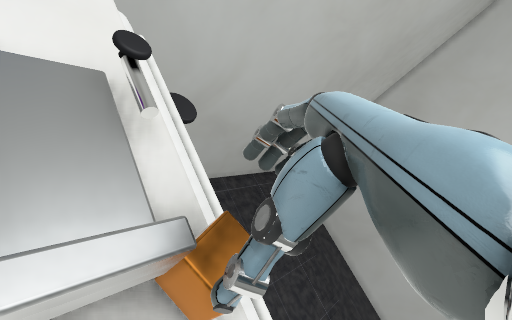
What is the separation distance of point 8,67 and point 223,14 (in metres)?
0.589

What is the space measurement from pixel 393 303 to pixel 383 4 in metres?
1.810

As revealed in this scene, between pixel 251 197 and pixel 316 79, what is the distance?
34.73 inches

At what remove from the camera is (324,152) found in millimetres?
106

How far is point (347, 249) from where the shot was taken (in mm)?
1945

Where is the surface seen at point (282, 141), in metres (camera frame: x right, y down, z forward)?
(0.025, -0.017, 0.238)

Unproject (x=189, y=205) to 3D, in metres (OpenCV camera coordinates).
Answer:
(-0.066, 0.045, 0.255)

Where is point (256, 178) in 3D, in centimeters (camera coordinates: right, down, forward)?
(0.4, 13.6, 188.3)

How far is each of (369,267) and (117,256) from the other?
2.068 meters

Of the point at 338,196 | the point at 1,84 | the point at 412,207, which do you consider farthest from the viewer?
the point at 1,84

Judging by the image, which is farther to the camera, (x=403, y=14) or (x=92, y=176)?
(x=403, y=14)

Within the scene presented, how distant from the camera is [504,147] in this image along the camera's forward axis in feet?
0.197

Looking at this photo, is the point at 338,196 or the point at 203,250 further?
the point at 203,250

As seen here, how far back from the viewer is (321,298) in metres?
1.573

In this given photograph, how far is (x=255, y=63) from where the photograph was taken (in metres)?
0.911

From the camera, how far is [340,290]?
172.3cm

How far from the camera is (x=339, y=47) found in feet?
3.496

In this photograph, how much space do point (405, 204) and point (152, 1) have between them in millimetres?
694

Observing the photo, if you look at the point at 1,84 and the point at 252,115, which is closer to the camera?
the point at 1,84

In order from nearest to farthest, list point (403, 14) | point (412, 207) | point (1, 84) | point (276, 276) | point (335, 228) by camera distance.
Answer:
point (412, 207), point (1, 84), point (403, 14), point (276, 276), point (335, 228)

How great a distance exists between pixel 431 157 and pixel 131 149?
23.6 centimetres

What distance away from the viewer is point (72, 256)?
0.362 ft

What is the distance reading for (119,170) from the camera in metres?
0.215
